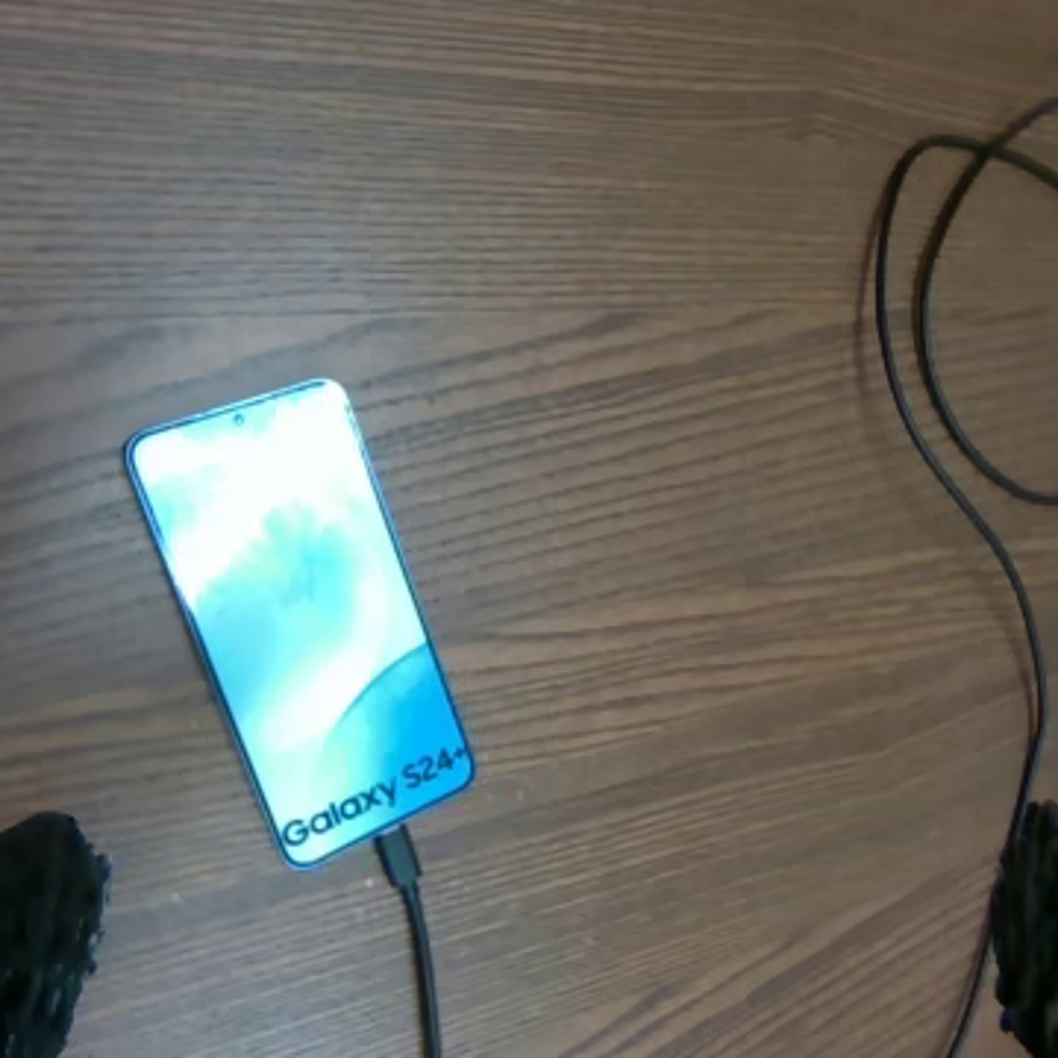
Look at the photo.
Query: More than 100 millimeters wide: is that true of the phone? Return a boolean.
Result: False
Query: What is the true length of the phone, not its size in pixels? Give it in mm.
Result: 156 millimeters.
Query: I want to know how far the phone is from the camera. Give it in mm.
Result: 321 millimeters.
